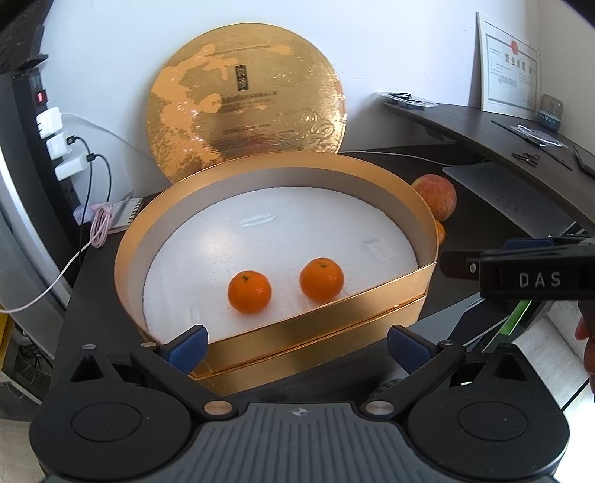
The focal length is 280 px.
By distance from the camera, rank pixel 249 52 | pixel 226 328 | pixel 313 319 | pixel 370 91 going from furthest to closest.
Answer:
1. pixel 370 91
2. pixel 249 52
3. pixel 226 328
4. pixel 313 319

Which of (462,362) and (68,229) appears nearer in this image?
(462,362)

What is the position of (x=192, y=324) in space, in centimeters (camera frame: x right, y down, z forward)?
(-11.6, 6.7, 27.4)

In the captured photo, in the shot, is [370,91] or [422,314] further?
[370,91]

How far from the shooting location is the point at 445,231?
15.40 inches

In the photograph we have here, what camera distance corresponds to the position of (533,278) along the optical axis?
100mm

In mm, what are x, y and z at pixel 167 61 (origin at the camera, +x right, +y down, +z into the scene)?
(-235, -354, 350)

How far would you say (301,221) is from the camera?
394 mm

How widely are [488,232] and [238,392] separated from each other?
0.438m

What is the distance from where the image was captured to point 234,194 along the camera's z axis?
0.454 meters

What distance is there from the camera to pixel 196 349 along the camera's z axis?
120mm

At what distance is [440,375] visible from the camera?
7.3 cm

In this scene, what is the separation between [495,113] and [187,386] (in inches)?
38.00

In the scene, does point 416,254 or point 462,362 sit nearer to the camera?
point 462,362

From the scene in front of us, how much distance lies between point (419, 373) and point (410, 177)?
538 millimetres

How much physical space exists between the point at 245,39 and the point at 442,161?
0.527 m

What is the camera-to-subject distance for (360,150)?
2.127 feet

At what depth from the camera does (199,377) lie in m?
0.201

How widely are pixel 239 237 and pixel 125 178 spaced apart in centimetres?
36.3

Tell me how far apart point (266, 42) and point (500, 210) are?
1.772ft

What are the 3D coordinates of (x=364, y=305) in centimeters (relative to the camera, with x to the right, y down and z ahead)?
(5.1, 3.6, 21.7)

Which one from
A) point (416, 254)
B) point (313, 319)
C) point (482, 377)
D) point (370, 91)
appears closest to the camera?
point (482, 377)

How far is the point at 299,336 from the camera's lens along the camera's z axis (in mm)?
211
